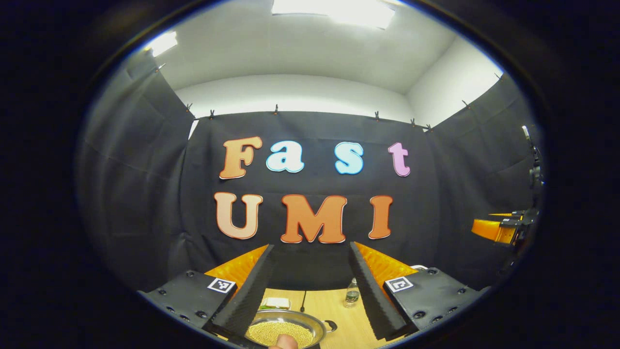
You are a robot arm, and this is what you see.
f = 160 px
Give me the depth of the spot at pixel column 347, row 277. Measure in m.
About 0.639 m.
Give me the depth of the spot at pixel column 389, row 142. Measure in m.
About 0.881 m.
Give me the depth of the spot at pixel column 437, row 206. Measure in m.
About 0.695 m.
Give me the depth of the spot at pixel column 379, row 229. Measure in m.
About 0.717 m.
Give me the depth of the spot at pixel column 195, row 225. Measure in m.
About 0.726 m.
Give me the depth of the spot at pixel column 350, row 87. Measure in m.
About 1.733 m.
